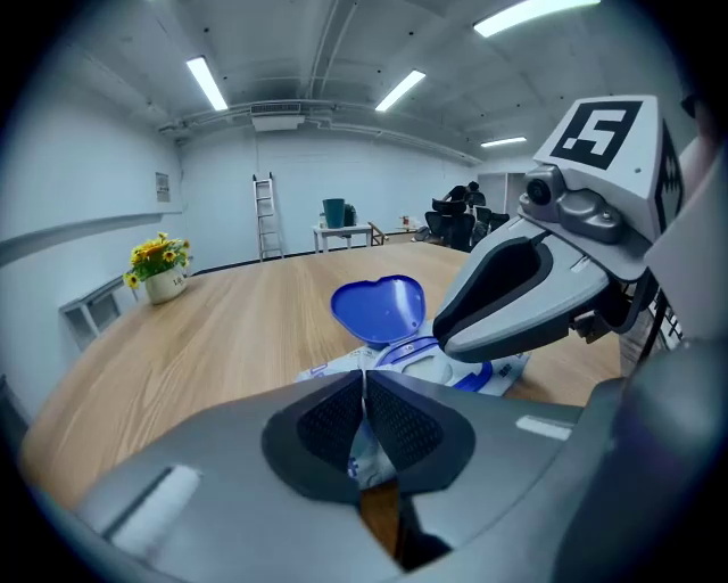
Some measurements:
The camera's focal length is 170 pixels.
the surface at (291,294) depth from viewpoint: 328 millimetres
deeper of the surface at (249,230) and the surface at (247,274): the surface at (249,230)
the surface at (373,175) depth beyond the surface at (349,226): 1885 millimetres
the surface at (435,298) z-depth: 289 millimetres
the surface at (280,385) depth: 143 millimetres
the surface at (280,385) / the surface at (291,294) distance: 211 millimetres
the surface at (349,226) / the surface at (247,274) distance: 1547 millimetres
